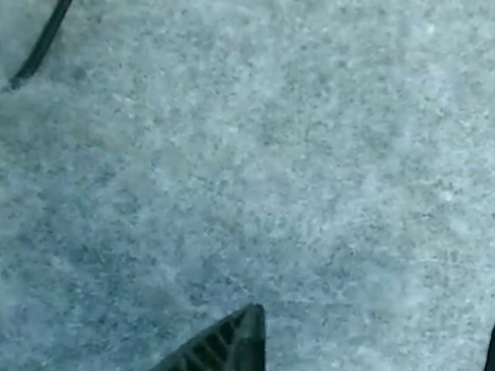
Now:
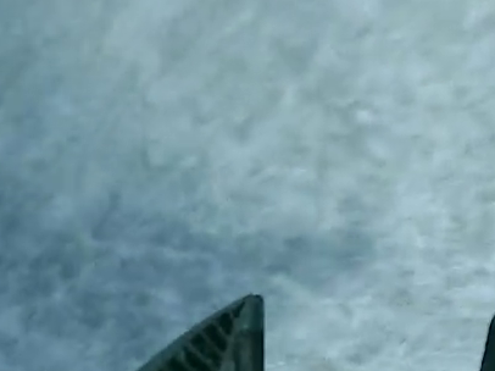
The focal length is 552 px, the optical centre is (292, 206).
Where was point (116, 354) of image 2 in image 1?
out of view
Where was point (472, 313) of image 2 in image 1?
out of view
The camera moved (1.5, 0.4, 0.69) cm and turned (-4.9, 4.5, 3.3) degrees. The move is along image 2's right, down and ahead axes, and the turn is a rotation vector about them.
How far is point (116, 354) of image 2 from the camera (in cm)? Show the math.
In image 1: out of view, so can't triangulate
Estimated depth ≈ 15.5 cm
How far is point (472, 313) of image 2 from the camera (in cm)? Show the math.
In image 1: out of view, so can't triangulate
Estimated depth ≈ 17.2 cm
